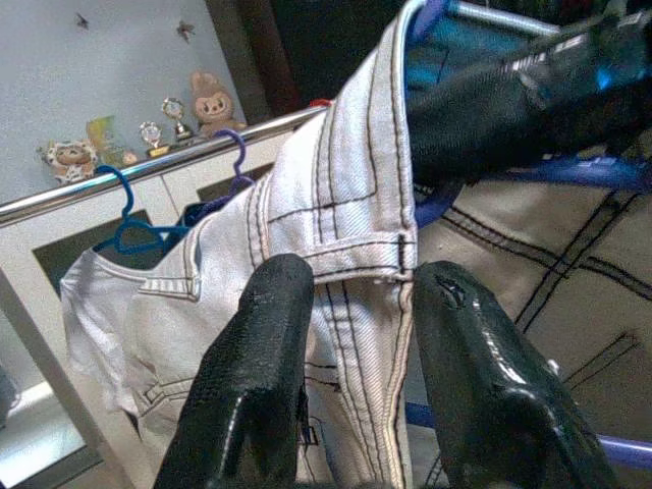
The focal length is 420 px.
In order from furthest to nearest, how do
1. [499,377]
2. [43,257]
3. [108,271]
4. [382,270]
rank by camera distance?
[43,257], [108,271], [382,270], [499,377]

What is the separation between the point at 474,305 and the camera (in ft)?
0.245

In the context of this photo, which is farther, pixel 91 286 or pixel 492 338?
pixel 91 286

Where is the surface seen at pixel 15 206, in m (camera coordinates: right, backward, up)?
(-0.324, -0.419, 0.042)

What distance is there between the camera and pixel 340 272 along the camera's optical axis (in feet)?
0.378

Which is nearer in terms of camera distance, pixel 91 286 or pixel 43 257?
pixel 91 286

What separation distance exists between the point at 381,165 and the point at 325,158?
0.82 inches

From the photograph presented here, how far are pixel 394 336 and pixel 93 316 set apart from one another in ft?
1.853

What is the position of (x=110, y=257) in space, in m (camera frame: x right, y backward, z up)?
(-0.291, -0.540, -0.013)

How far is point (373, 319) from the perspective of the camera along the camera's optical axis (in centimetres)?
11.5

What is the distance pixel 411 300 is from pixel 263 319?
0.127 feet

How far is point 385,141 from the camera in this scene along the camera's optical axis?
10.9 centimetres

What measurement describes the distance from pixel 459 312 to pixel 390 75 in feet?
0.221

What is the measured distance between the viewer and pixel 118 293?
0.525 meters

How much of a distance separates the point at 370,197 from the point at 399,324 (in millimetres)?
35

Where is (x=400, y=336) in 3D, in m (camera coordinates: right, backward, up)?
(0.018, -0.111, -0.024)

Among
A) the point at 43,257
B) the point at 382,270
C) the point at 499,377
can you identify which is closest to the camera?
the point at 499,377

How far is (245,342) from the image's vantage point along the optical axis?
6.7 cm

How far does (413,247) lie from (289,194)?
47 millimetres

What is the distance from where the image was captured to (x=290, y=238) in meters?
0.131

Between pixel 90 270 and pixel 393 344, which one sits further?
pixel 90 270

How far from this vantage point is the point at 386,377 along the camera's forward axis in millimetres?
115

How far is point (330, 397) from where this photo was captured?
129 mm
